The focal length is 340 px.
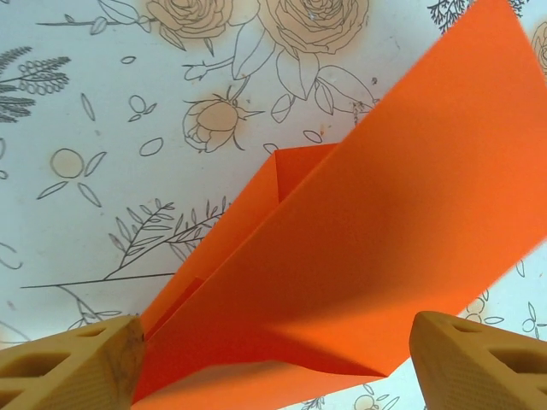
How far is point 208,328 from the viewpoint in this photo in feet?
0.32

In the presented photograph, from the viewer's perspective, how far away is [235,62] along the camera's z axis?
11.2 cm

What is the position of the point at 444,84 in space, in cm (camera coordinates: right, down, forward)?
(4.2, -2.9, 8.0)

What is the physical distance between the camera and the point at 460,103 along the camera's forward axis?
0.08 metres

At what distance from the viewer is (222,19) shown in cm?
10.9

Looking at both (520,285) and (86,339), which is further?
(520,285)

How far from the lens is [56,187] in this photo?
10.4 centimetres

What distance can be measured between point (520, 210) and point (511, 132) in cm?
3.0

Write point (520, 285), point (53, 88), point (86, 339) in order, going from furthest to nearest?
point (520, 285) → point (53, 88) → point (86, 339)

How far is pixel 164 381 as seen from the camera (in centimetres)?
10.2

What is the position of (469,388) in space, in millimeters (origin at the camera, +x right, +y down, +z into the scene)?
(41, 37, 68)

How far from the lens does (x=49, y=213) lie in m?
0.10

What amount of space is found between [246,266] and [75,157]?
0.208ft

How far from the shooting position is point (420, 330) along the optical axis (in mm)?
88

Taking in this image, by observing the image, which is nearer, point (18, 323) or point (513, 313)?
point (18, 323)

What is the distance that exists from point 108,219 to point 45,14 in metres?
0.06

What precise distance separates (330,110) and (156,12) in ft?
0.21

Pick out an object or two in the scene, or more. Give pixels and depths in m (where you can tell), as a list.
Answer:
- floral tablecloth (95,128): 0.105 m
- orange paper (359,240)
